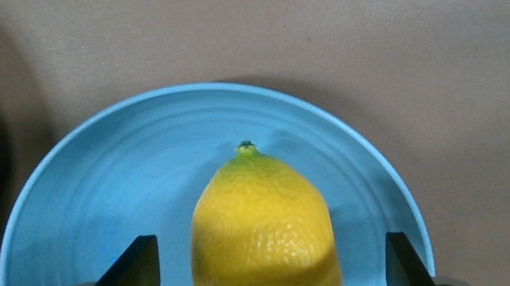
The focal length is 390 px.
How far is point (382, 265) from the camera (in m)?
0.182
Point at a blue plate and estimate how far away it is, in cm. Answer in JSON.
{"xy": [129, 174], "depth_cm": 17.6}
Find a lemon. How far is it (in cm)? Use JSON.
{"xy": [263, 256], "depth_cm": 12.7}
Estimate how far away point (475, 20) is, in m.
0.182
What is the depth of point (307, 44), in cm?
18.2
